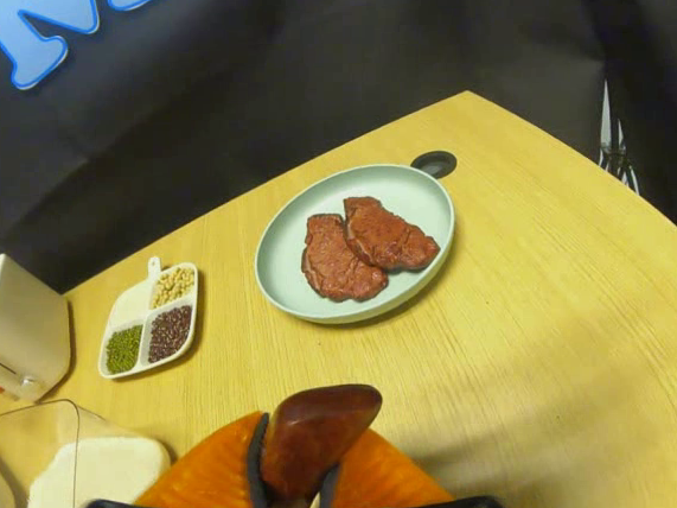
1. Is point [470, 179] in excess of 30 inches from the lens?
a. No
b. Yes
a
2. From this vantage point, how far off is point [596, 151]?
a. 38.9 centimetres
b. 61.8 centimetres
b
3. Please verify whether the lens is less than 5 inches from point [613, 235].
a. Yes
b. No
b
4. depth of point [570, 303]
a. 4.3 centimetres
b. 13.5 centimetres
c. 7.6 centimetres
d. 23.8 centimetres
d
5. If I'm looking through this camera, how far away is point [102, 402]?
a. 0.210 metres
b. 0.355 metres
b
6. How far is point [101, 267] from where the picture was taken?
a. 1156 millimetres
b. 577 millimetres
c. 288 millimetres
b
